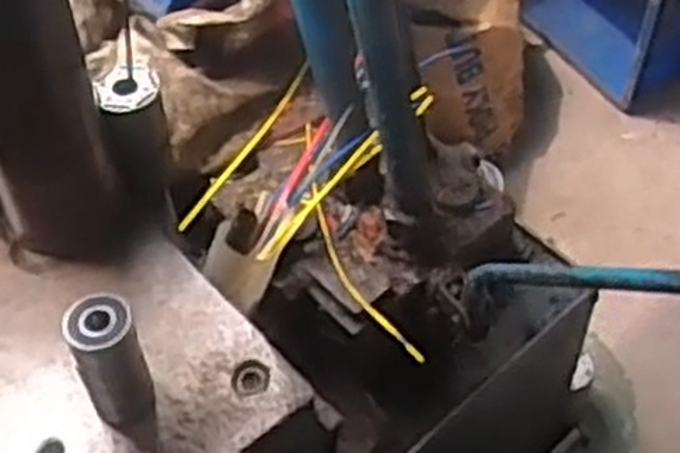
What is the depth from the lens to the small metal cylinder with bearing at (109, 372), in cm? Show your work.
Opposite edges: (88, 295), (132, 432)
Real span parallel to the image plane ~ 7.1 cm
Span in the image = sqrt((132 - 88)**2 + (432 - 295)**2) = 144 px
Focal length ~ 1050 px
Depth = focal length * real span / span in the image = 1050 * 7.1 / 144 = 51.8 cm
